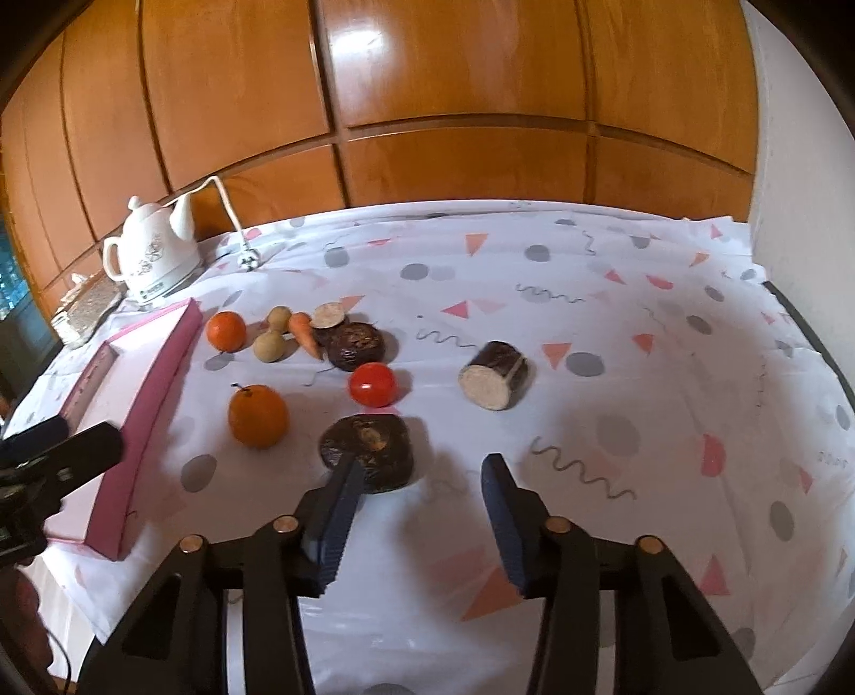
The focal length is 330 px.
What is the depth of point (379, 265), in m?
0.35
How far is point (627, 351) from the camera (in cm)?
22.0
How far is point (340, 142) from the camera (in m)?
0.41
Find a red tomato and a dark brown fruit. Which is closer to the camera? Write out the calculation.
Red tomato: pixel (372, 384), depth ≈ 19.8 cm
Dark brown fruit: pixel (378, 440), depth ≈ 16.1 cm
Depths: 16.1 < 19.8
Closer: dark brown fruit
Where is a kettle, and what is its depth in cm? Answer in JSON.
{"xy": [155, 247], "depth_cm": 36.2}
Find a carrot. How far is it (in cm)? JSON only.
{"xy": [298, 324], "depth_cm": 26.3}
